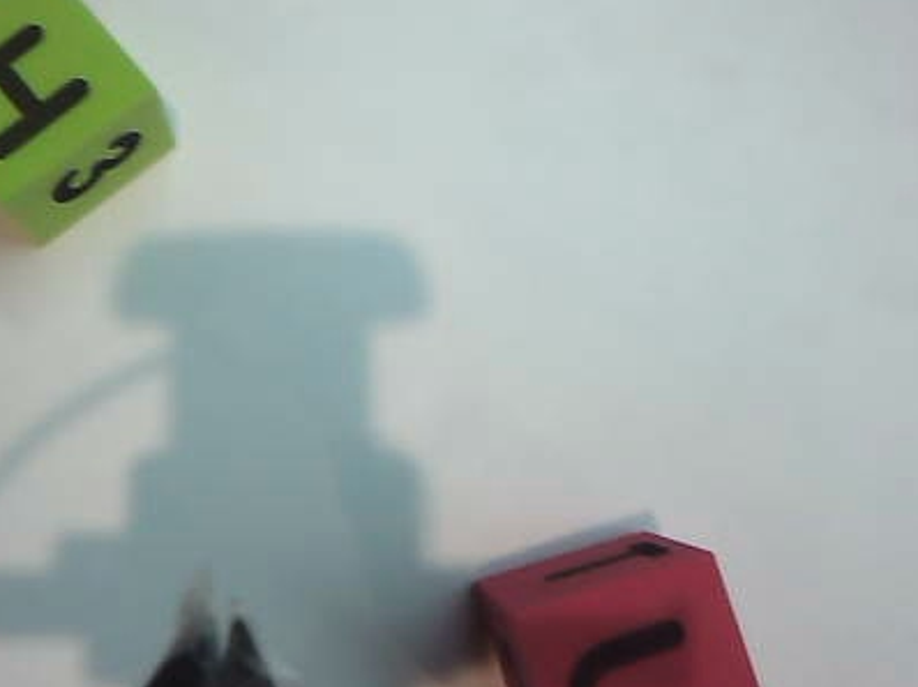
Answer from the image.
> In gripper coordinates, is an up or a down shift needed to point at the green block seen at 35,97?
down
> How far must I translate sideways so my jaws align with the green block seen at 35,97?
left: 6.9 centimeters
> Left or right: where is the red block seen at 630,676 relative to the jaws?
right
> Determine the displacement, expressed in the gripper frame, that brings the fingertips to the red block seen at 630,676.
right: 7.9 centimeters, then down: 13.1 centimeters, then forward: 9.3 centimeters
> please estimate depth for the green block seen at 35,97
27.4 centimeters
